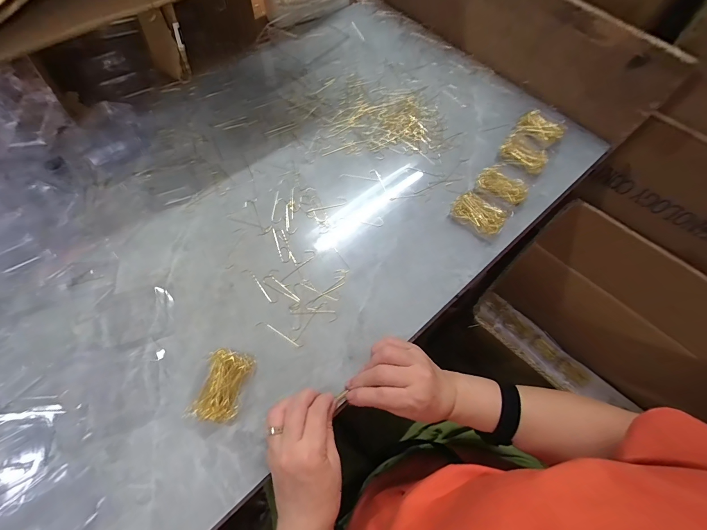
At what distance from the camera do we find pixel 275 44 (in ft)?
2.125

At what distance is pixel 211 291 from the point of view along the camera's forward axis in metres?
0.409

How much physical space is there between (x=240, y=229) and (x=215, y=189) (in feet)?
0.283

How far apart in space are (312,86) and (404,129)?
0.640 ft

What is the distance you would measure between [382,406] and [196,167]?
1.433 ft

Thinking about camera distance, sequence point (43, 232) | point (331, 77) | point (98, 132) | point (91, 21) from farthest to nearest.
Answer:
1. point (331, 77)
2. point (98, 132)
3. point (43, 232)
4. point (91, 21)

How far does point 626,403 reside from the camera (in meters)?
0.817

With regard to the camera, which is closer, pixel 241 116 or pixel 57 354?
pixel 57 354

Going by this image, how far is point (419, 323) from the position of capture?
0.397m

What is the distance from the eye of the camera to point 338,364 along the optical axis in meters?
0.373

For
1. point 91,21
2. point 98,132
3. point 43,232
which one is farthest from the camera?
point 98,132

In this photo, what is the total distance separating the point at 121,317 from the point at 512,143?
62.8cm

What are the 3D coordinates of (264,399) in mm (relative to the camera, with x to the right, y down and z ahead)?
(-98, 150, 357)

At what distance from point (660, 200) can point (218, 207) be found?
0.774 m

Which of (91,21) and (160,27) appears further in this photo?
(160,27)

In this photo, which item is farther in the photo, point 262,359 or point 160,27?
point 160,27

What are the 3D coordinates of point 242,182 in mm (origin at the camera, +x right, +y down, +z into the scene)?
(-169, -126, 490)

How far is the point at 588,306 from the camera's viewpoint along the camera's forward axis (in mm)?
745

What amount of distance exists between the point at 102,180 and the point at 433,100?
56.3 centimetres

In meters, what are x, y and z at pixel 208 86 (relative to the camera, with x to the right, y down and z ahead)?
(-0.266, -0.326, 0.588)

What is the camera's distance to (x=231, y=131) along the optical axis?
535mm

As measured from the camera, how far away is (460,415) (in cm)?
36.7

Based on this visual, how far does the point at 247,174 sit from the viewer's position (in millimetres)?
496
